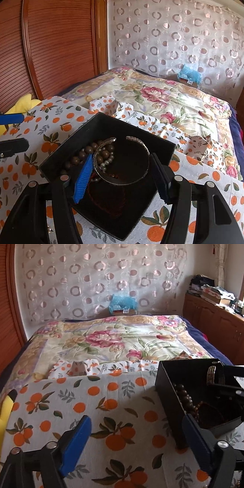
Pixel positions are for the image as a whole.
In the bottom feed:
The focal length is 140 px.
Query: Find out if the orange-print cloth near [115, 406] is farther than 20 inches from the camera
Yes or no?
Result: no
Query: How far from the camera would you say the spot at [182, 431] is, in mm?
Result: about 145 millimeters
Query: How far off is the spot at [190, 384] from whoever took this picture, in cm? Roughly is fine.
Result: about 24 centimeters
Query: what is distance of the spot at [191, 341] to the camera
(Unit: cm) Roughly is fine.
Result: about 98 centimeters
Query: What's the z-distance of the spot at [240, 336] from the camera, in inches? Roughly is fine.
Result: about 40 inches
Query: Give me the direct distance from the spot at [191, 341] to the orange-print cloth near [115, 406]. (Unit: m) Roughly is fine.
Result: about 0.97 meters
